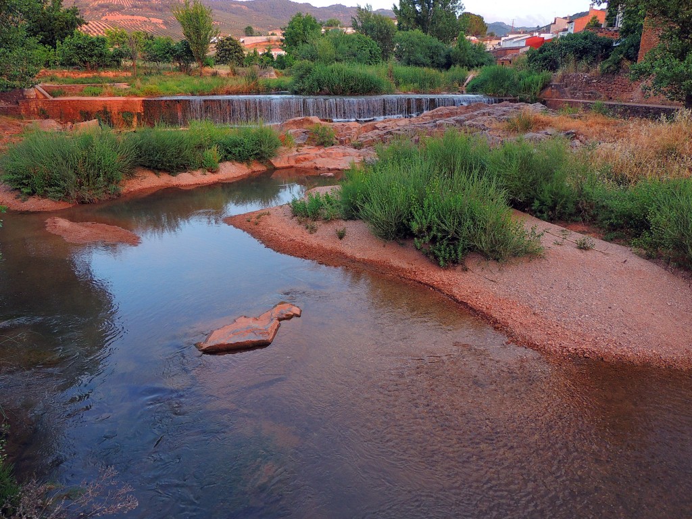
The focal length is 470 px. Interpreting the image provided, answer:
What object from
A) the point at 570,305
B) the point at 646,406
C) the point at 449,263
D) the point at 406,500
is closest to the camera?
the point at 406,500

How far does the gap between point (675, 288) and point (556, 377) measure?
6.76 feet

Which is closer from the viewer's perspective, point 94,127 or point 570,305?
point 570,305

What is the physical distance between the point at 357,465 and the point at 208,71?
32424 millimetres

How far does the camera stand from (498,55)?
49.6 metres

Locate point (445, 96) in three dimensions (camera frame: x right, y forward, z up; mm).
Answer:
(4389, 20859, 7186)

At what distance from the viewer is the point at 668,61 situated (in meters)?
10.5

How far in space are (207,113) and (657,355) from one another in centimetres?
1678

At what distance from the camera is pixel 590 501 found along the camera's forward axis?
2857 millimetres

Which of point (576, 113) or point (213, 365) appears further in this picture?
point (576, 113)

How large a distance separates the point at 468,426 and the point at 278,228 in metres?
5.31

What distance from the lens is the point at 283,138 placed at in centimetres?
1476

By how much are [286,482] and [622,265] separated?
14.9 ft

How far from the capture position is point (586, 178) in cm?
723

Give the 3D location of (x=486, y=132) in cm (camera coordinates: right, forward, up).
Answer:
(354, 1195, 321)

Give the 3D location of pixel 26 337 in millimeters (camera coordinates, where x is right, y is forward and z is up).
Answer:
(-3142, 4652, -767)

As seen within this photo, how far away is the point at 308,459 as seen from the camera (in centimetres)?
319

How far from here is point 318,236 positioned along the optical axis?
7.45 m

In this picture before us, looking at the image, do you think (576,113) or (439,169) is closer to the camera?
(439,169)

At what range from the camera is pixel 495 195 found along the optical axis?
630 cm

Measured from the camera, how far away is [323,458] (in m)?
3.20

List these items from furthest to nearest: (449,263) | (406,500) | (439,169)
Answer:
(439,169) → (449,263) → (406,500)

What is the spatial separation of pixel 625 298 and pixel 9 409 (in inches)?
223
